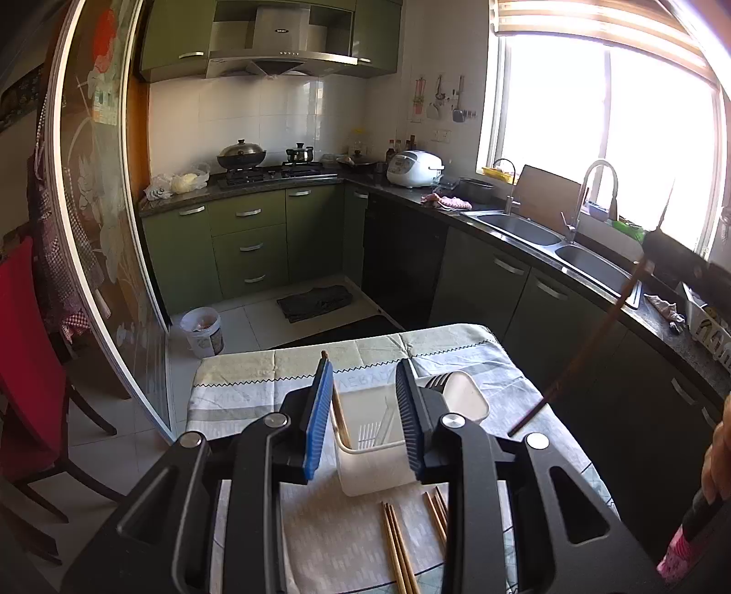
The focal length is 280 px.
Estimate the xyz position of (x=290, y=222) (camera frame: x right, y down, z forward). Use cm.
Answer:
(-44.8, -47.7, 165.3)

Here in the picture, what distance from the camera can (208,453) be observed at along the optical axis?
0.211 feet

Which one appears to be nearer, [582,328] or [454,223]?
[582,328]

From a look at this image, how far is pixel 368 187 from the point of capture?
1.481m

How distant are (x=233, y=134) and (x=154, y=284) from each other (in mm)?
1155

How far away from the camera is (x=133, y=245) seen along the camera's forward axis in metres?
1.040

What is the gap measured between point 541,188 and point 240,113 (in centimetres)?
196.1

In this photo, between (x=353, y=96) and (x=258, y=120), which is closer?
(x=258, y=120)

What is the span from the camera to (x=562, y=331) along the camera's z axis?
0.756 metres

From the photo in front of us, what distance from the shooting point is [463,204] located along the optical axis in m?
1.169

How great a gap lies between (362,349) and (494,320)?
2.345ft

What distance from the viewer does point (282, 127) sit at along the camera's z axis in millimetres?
1752

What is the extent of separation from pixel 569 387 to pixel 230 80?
253.1 centimetres

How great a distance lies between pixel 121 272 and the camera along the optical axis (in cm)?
82.5

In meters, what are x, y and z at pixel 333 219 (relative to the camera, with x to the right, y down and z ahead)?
(-0.196, -0.530, 1.797)

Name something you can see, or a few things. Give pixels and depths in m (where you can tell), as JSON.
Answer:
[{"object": "red chair", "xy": [28, 366]}, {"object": "fork", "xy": [437, 379], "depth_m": 0.269}, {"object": "wooden chopstick", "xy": [341, 421], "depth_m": 0.220}, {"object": "white plastic utensil holder", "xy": [370, 475], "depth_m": 0.243}, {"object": "small bin", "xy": [201, 325]}, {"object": "double sink", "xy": [548, 242]}]

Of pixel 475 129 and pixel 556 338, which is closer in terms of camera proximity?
pixel 556 338

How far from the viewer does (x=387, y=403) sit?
0.859 feet
